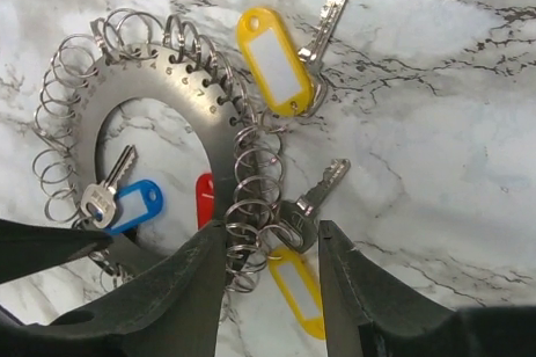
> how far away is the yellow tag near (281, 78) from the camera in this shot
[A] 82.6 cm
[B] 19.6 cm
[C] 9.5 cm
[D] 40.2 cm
[B]
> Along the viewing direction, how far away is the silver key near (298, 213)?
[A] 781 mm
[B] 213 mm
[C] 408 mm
[B]
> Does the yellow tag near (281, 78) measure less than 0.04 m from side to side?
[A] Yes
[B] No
[A]
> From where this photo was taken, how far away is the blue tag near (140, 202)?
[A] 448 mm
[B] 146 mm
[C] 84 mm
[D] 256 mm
[D]
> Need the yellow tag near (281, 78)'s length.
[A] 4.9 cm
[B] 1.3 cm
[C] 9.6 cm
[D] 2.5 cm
[A]
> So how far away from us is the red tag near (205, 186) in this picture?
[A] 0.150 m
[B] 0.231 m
[B]
